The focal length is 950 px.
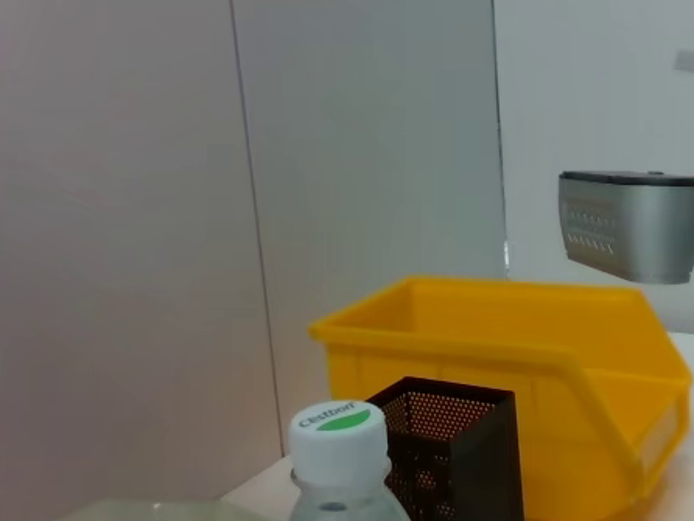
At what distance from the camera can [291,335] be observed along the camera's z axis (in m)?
0.72

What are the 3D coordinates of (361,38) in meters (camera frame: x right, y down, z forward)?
(0.012, -0.184, 0.781)

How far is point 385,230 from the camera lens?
82.0 cm

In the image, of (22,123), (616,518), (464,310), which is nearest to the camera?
(22,123)

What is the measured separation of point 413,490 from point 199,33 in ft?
1.09

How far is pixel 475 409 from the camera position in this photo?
523 mm

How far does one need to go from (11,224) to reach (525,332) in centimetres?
35.6

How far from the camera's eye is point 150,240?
0.60m

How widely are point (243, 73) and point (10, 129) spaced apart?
19.1 centimetres

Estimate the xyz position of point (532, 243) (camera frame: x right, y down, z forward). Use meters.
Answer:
(0.200, -0.018, 1.011)

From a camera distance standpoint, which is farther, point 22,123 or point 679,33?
point 679,33

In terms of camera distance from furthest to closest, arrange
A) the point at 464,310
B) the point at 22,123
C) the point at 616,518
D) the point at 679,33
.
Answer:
the point at 679,33 → the point at 464,310 → the point at 616,518 → the point at 22,123

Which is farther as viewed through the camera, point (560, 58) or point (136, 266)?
point (560, 58)

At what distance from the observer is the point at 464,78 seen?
3.049ft

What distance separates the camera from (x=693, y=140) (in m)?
0.90

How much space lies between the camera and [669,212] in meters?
0.38

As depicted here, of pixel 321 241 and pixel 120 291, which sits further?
pixel 321 241

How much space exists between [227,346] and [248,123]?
0.513 feet

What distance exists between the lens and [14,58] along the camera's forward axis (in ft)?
1.70

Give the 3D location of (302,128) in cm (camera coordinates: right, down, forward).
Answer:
(-3.4, -10.1, 72.1)

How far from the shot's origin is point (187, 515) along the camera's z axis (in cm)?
53.4

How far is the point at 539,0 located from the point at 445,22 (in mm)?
121

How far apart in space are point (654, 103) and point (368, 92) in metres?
0.31
